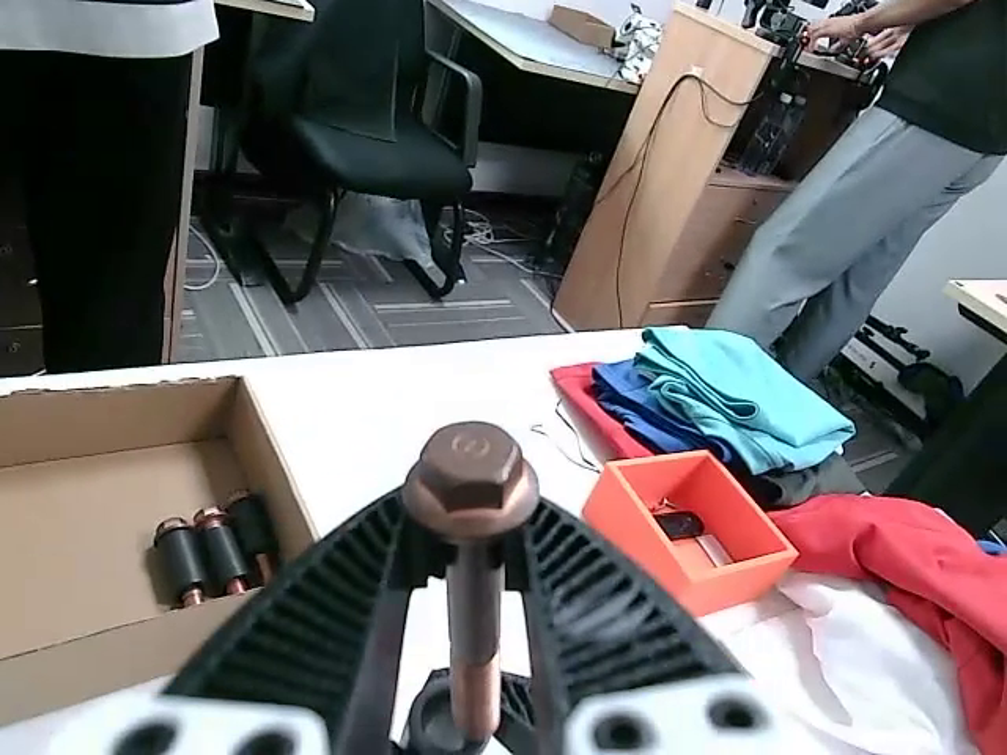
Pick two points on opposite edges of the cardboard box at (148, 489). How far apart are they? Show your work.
True span ≈ 16.0 cm
Endpoints: (141, 386), (161, 676)
Apparent span = √((161 − 141)² + (676 − 386)²) = 291 px
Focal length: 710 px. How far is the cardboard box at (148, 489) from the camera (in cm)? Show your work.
Depth = focal length × true span / apparent span = 710 × 16.0 / 291 = 39.0 cm
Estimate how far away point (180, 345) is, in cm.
148.6
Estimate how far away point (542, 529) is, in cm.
11.3
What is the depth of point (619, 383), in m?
0.604
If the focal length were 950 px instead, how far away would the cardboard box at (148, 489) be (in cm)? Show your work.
Depth = focal length × true span / apparent span = 950 × 16.0 / 291 = 52.2 cm
